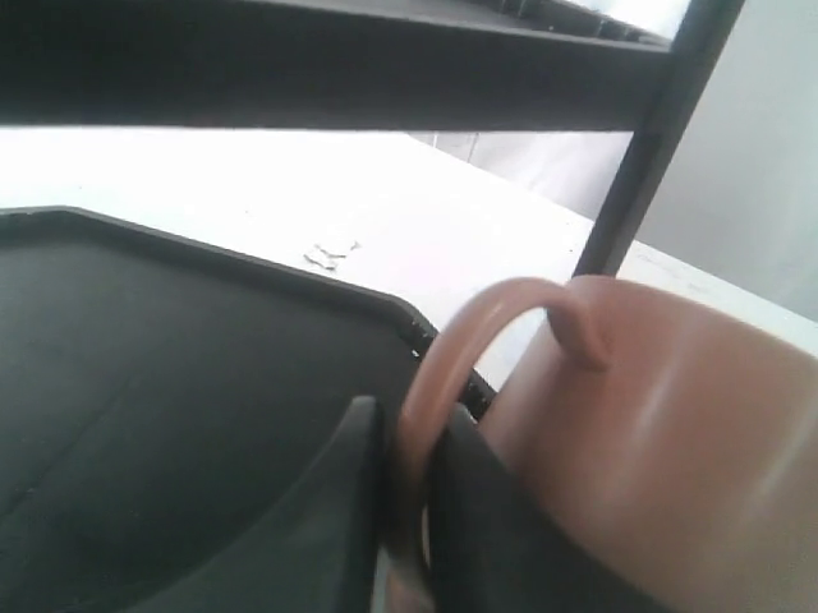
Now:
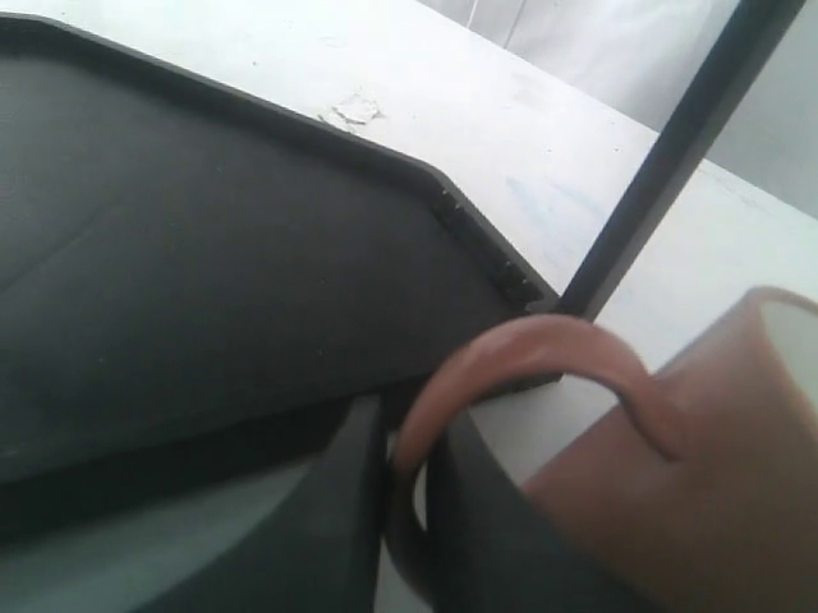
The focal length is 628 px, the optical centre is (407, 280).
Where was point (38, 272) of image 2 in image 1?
[79, 442]
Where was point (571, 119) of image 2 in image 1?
[527, 226]
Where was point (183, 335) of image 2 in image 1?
[200, 484]
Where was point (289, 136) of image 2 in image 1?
[277, 284]
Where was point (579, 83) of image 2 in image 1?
[536, 185]
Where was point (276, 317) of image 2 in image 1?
[276, 458]
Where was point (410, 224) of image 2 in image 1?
[385, 355]
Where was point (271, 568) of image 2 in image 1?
on the gripper
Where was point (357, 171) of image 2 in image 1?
[337, 310]
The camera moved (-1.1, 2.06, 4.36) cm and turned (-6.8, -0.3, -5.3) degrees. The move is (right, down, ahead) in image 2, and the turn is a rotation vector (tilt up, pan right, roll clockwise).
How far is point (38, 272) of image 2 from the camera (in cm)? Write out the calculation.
In image 1: (79, 442)
Lens distortion: small
Without the rotation = (79, 442) rotated by (6.8, 0.3, 5.3) degrees = (80, 334)
Parallax in y = 334 - 272 = 62 px
Pixels from centre = 334 - 280 = 54 px
Depth = (focal length * move down - pixels from centre * move ahead) / parallax = (628 * 2.06 - 54 * 4.36) / 62 = (1293.68 - 235.44) / 62 = 1058.24 / 62 = 17.1 cm
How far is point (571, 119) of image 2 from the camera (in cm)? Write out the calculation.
In image 1: (527, 226)
Lens distortion: small
Without the rotation = (527, 226) rotated by (6.8, 0.3, 5.3) degrees = (540, 162)
Parallax in y = 162 - 119 = 43 px
Pixels from centre = 162 - 280 = -118 px
Depth = (focal length * move down - pixels from centre * move ahead) / parallax = (628 * 2.06 - (-118) * 4.36) / 43 = (1293.68 - (-514.48)) / 43 = 1808.16 / 43 = 42.1 cm
